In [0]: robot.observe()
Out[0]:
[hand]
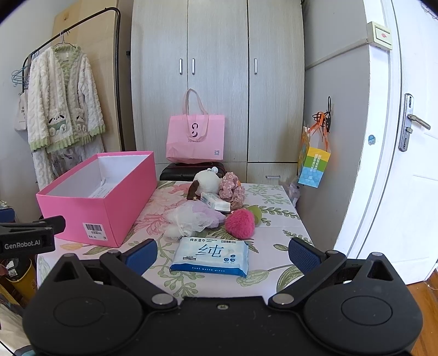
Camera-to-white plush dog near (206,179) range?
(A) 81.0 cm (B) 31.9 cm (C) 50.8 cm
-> C
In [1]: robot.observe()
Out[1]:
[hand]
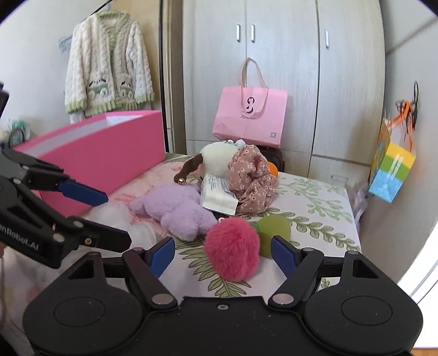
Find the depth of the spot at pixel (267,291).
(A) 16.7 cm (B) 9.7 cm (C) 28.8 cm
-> A
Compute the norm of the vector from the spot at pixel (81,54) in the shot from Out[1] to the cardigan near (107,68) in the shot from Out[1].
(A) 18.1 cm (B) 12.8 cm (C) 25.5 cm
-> A
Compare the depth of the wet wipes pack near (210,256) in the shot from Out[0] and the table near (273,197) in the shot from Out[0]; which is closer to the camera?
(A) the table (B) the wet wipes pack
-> B
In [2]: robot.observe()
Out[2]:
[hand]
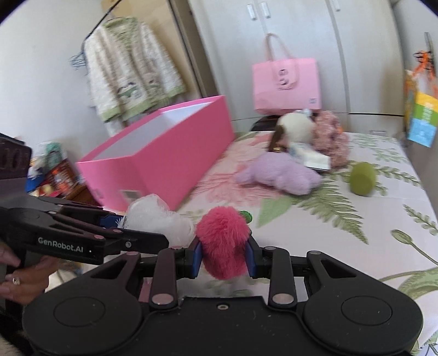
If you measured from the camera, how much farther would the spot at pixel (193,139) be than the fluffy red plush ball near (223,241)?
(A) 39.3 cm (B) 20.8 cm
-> B
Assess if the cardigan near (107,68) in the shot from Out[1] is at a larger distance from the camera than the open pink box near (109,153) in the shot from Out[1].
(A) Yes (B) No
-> A
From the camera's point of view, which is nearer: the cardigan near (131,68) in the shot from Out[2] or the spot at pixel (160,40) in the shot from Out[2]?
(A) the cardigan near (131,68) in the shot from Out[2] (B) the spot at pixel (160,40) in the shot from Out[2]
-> A
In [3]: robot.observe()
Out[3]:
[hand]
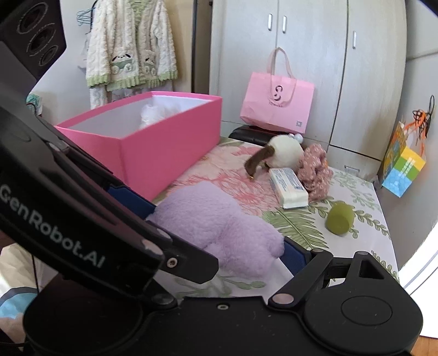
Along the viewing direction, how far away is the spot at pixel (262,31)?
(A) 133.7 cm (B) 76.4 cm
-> B
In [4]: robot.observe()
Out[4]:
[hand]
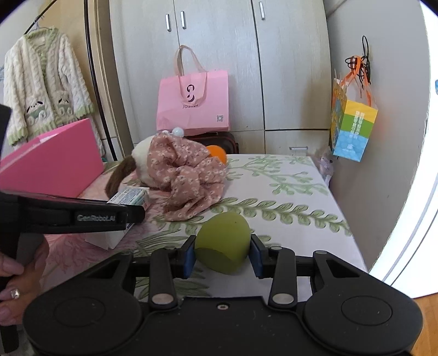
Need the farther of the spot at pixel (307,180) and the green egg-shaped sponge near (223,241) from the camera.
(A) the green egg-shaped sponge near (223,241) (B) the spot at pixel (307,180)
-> B
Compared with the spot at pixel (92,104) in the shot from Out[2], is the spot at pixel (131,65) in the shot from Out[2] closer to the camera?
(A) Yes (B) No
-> A
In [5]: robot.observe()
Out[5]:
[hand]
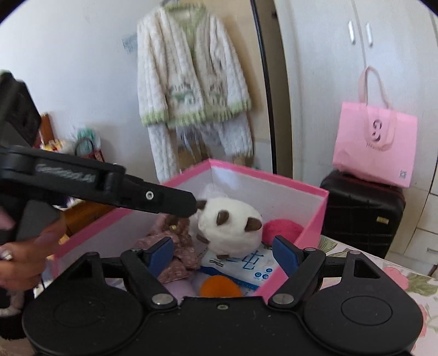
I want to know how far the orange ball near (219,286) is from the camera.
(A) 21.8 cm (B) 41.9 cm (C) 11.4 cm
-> A
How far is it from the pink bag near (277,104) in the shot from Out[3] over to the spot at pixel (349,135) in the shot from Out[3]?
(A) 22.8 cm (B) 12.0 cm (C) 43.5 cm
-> C
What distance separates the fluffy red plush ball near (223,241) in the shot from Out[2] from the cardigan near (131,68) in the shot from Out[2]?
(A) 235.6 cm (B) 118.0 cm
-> B
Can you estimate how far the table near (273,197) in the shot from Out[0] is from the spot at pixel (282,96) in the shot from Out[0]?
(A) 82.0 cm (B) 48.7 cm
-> A
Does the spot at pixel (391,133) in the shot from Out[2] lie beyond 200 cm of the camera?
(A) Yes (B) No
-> B
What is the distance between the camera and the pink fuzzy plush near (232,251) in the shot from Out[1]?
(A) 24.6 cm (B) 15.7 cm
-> B
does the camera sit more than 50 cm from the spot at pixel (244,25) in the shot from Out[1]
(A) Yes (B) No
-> A
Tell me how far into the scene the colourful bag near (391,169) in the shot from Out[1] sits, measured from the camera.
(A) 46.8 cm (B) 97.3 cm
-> A
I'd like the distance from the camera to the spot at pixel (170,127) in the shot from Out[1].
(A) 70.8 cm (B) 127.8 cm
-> B
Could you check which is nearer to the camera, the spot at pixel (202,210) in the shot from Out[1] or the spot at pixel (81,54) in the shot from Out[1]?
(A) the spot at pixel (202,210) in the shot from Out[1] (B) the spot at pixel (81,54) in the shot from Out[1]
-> A
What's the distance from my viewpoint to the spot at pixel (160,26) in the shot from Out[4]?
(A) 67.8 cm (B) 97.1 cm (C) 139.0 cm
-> A
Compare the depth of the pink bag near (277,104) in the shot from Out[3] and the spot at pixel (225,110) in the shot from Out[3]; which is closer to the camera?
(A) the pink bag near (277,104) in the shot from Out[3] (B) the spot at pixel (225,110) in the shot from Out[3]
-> A
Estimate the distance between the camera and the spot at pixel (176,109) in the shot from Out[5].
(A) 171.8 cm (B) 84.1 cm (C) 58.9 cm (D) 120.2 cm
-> B
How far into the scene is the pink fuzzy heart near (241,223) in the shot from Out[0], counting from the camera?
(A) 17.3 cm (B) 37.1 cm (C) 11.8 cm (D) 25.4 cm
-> B
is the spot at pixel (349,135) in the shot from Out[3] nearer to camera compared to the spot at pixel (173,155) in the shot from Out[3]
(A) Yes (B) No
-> B
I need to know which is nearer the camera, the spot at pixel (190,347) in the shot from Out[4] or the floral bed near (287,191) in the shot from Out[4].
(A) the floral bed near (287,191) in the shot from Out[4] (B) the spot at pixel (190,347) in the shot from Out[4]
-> B
